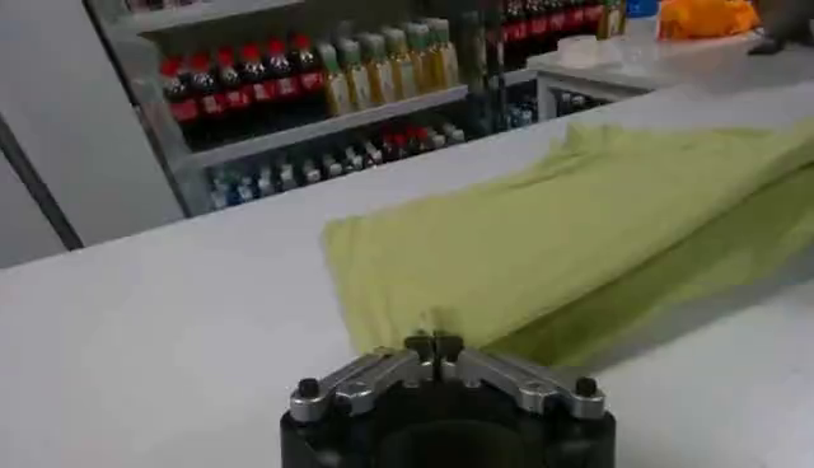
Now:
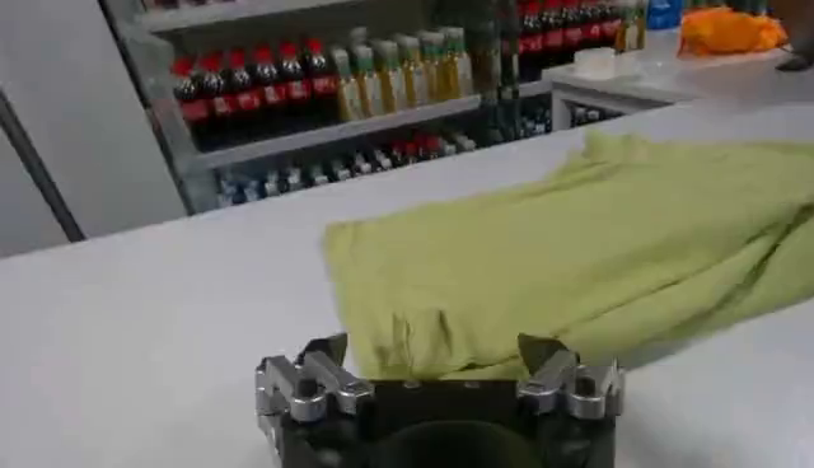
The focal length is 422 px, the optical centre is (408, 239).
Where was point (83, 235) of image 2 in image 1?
[81, 243]
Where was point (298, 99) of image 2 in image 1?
[287, 96]
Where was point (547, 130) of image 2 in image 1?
[534, 117]
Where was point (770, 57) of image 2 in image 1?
[744, 41]
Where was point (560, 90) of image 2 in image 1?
[545, 78]
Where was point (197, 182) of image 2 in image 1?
[191, 182]
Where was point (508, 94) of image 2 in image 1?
[494, 84]
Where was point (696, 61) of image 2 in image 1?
[675, 47]
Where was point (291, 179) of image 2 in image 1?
[284, 176]
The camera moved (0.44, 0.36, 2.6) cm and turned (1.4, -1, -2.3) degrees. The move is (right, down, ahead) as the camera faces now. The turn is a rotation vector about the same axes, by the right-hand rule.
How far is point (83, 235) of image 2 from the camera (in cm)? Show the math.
Match in image 1: (81, 243)
Lens distortion: small
Without the rotation = (81, 243) rotated by (-1.4, 1, 2.3) degrees = (92, 240)
Disparity in x = 92 - 83 = 9 px, too small to triangulate
Estimated depth: about 173.3 cm
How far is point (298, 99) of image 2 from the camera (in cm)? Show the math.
Match in image 1: (287, 96)
Lens distortion: small
Without the rotation = (287, 96) rotated by (-1.4, 1, 2.3) degrees = (301, 104)
Disparity in y = 104 - 99 = 5 px, too small to triangulate
Estimated depth: about 121.6 cm
